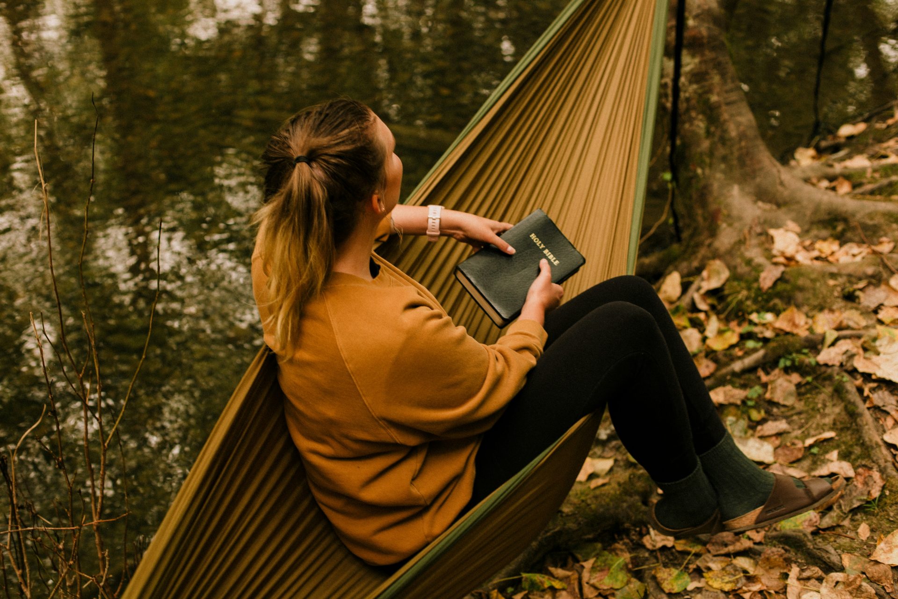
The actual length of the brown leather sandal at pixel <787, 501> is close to 0.8 ft.
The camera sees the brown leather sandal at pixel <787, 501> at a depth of 6.0 ft.
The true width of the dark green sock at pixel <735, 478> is 0.3 ft.
